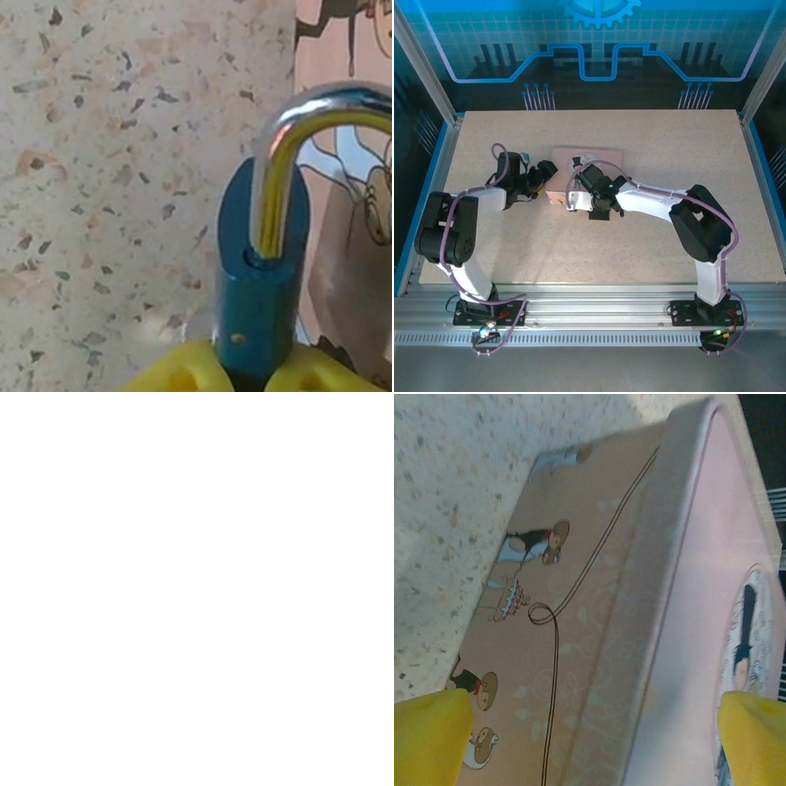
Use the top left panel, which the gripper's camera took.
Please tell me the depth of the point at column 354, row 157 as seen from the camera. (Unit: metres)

approx. 0.098 m

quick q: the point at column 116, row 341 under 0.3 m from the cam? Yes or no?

yes

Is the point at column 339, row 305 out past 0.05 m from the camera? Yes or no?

yes

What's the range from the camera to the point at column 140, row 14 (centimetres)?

approx. 10.7 cm

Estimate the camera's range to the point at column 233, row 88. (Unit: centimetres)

approx. 11.5 cm

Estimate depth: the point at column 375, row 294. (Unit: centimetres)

approx. 9.4 cm

